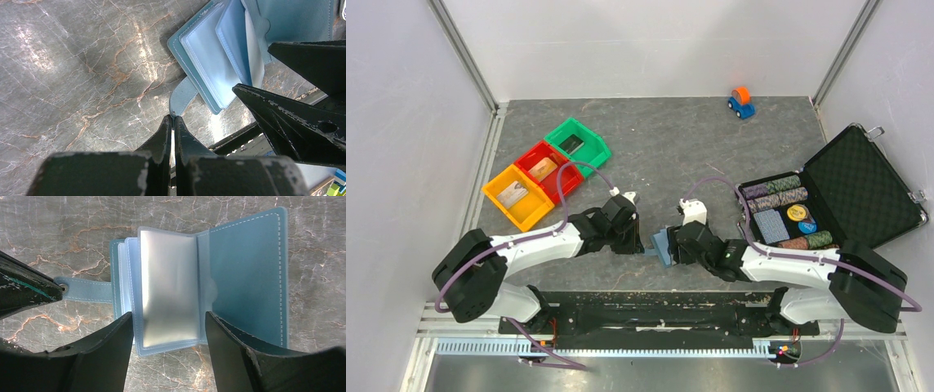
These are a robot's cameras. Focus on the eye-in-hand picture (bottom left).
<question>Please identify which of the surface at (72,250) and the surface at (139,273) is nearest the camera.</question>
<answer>surface at (139,273)</answer>
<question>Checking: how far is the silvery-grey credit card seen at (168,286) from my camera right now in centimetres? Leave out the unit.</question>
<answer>14.8</answer>
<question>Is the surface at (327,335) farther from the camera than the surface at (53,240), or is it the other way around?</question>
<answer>surface at (53,240)</answer>
